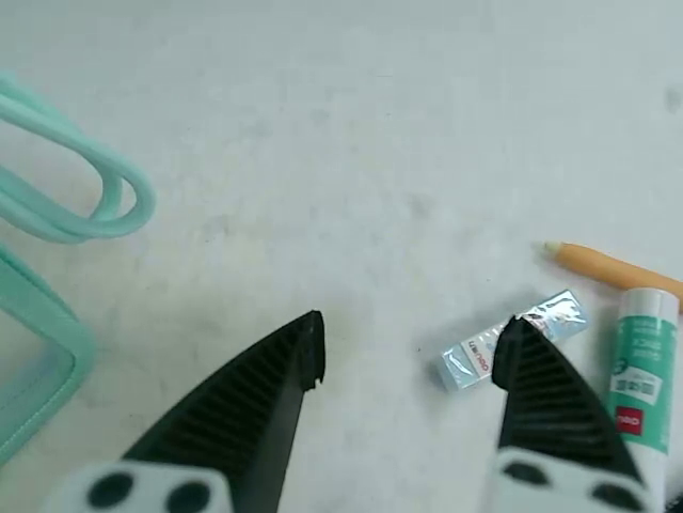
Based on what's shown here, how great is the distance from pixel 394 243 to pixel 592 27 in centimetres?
18.0

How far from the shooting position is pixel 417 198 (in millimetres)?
225

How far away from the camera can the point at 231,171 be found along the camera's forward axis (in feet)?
0.740

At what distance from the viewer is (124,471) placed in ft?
0.253

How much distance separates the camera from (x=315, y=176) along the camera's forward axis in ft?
0.743

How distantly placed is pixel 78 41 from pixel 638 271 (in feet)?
0.962

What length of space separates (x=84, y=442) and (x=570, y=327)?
19.5 cm

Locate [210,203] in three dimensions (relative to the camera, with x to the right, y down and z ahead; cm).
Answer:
(-6.5, -2.4, 21.9)

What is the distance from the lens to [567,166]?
9.25 inches

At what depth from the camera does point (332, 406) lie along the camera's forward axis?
190 mm

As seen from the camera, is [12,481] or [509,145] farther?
[509,145]

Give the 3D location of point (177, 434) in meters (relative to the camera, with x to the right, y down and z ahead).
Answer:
(-0.032, 0.032, 0.088)

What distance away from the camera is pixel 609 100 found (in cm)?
25.2

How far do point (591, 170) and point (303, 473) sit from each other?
19.0 centimetres

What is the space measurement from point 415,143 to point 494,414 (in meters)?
0.129

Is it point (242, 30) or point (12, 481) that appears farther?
point (242, 30)

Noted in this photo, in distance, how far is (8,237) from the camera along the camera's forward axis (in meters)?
0.205

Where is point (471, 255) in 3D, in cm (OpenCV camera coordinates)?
(5.2, 0.0, 21.5)

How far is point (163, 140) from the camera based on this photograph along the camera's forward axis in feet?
0.754
